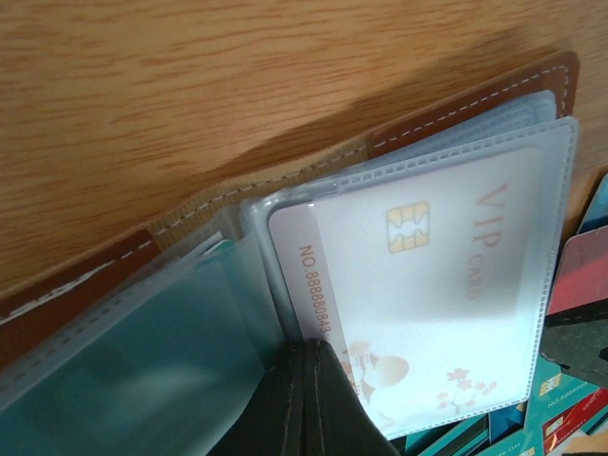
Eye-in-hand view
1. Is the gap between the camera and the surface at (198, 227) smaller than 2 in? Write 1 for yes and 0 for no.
0
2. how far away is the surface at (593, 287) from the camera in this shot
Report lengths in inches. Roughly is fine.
5
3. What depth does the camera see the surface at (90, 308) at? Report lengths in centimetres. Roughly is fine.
7
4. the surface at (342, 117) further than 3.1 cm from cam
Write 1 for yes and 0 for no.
1
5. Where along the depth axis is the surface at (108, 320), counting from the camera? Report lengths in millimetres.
67
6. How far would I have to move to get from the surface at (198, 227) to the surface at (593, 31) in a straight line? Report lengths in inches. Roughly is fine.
4
